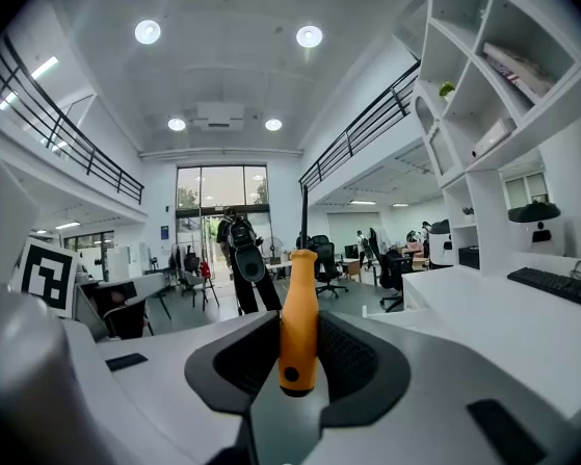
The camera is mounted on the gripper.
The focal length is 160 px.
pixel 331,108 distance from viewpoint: 3798 mm
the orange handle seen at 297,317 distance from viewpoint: 94 mm
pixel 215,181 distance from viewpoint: 5218 mm
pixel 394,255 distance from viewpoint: 1767 mm
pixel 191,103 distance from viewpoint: 3145 mm
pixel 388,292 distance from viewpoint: 2322 mm
